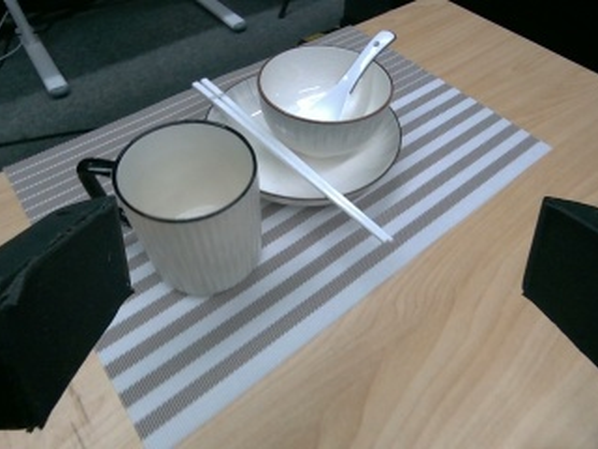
How much distance separates the camera from the white bowl? Tell me briefly.
Answer:
37.9cm, roughly.
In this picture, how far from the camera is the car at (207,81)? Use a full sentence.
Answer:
I'd need a view that shows the car, and this one doesn't.
I want to know how far the point at (445,202) is from the point at (131,189). Tell me briefly.
Answer:
About 26.4cm apart.
Point to a striped placemat, then give the depth in centimeters.
Answer:
(279,302), 30.4cm
Can you tell if the spoon is more than 19cm away from the camera? Yes or no?
Answer:
Yes.
What's the depth of the plate at (372,154) in this frame? Tell me briefly.
Answer:
37.8cm.
If I'm looking through this camera, how far away is the point at (327,154)? Tell me briefly.
Answer:
Approximately 35.1cm.
